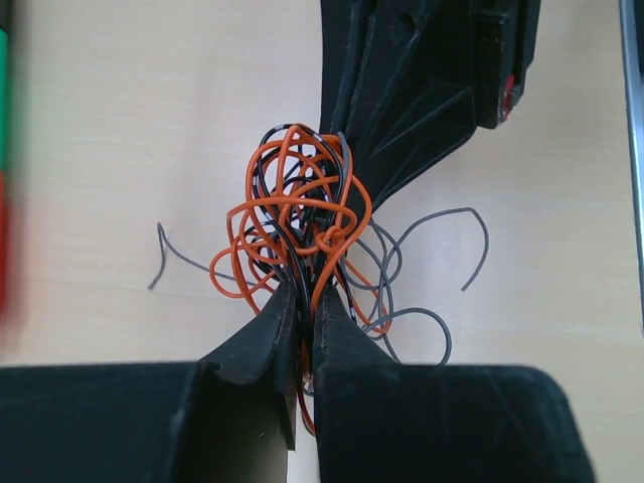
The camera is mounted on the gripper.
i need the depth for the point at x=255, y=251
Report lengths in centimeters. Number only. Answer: 15
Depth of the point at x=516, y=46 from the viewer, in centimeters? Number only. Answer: 14
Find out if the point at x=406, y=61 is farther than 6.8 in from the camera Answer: nope
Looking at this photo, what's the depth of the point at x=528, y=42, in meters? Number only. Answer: 0.14
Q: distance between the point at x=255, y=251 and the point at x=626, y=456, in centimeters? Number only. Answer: 29
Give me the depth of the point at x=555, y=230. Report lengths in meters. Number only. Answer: 0.30
